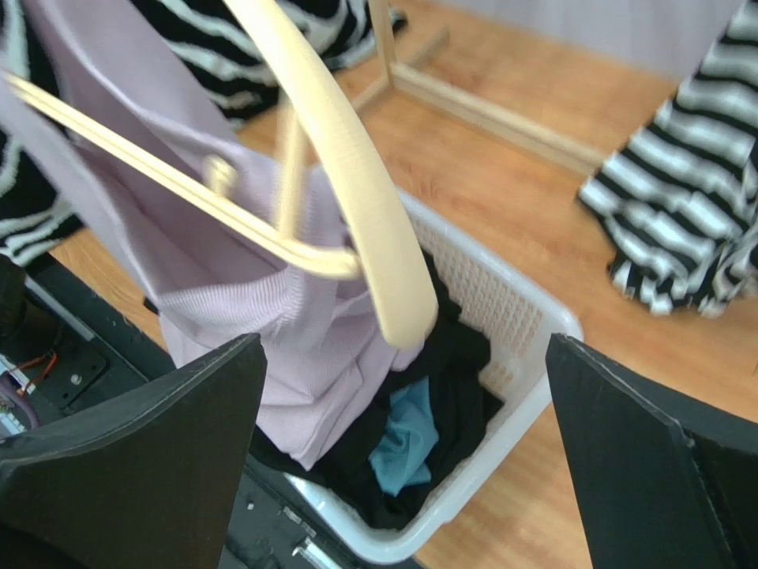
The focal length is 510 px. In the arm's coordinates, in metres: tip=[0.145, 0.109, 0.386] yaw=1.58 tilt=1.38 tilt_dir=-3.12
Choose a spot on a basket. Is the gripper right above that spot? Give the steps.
Basket: pixel (500, 296)
Going straight down, the gripper lands at: (407, 352)
Gap right in the picture ~ 0.061 m
Gap up in the picture ~ 0.170 m
Picture right, in the arm's axes = (cos(yaw), sin(yaw)) = (cos(1.58), sin(1.58)) = (-0.009, 1.000)
Picture up, in the arm's axes = (-sin(yaw), cos(yaw)) = (-1.000, -0.009)
Move = gap right * picture right + gap up * picture up = 0.061 * (-0.009, 1.000) + 0.170 * (-1.000, -0.009) = (-0.171, 0.059) m
Goal = tip + move = (0.145, 0.109) + (-0.171, 0.059) = (-0.026, 0.168) m
Length of the move = sqrt((-0.171)**2 + 0.059**2) = 0.181 m
Lined up (within 0.02 m)? 0.181 >= 0.02, so no
